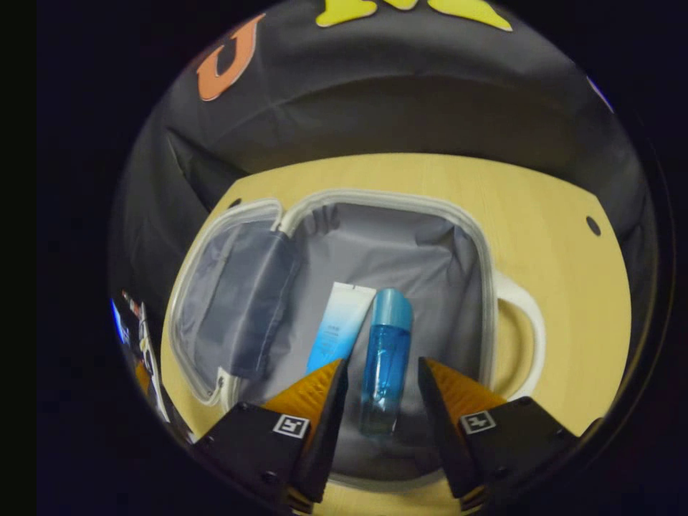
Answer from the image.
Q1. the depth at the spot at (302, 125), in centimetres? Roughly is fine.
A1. 47 centimetres.

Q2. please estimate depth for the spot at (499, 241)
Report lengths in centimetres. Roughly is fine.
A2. 28 centimetres.

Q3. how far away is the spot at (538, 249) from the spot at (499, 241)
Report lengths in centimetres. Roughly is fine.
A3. 7 centimetres.

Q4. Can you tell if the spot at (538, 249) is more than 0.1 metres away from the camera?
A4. Yes.

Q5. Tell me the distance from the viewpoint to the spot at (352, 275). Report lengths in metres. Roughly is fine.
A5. 0.27 metres.

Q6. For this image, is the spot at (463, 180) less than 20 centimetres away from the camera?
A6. No.

